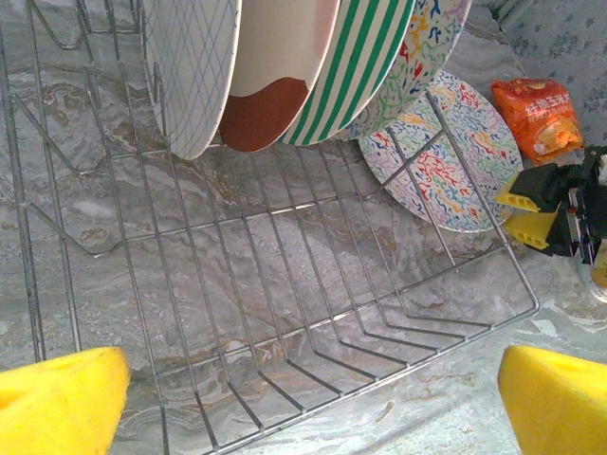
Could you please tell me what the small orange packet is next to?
The orange packet is next to a round item with a colorful squiggly pattern.

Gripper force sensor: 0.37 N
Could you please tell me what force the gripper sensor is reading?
The gripper force sensor is reading 0.37 N.

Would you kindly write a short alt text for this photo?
Patterned plates stand in a wire rack on a marbled surface, seen from a gripper's camera.

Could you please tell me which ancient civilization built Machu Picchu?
The Inca

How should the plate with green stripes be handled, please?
Grip its rim gently and lift slowly.

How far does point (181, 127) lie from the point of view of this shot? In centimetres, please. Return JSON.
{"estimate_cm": 31}

